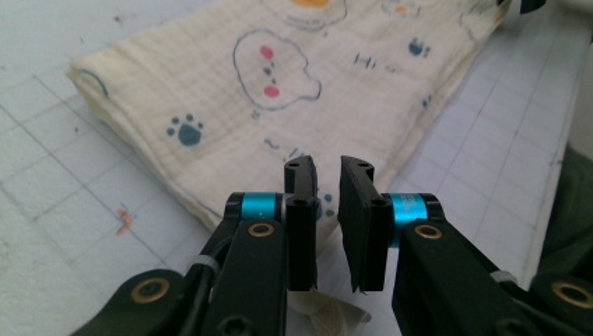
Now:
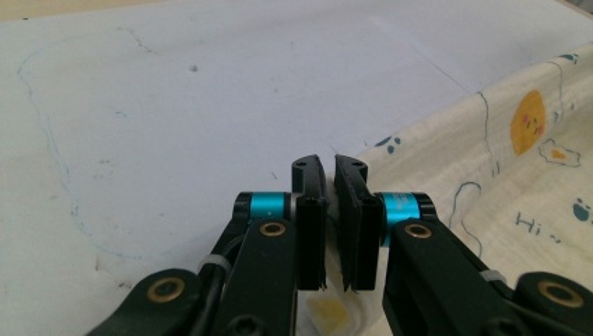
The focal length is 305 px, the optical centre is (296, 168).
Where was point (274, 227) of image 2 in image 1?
on the gripper
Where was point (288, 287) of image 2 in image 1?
on the gripper
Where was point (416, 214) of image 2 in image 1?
on the gripper
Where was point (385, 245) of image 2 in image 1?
on the gripper
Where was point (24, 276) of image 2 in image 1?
out of view
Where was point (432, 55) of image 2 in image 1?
out of view
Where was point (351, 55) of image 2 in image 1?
out of view
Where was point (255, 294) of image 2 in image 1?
on the gripper
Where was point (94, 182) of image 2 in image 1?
out of view
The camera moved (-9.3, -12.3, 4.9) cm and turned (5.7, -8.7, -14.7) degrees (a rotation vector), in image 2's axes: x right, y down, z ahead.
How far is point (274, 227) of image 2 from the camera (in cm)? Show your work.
Same point in image 1: it moves with the camera, so can't triangulate
Estimated depth ≈ 7.1 cm
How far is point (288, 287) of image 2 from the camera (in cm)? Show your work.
Same point in image 1: it moves with the camera, so can't triangulate
Estimated depth ≈ 5.3 cm
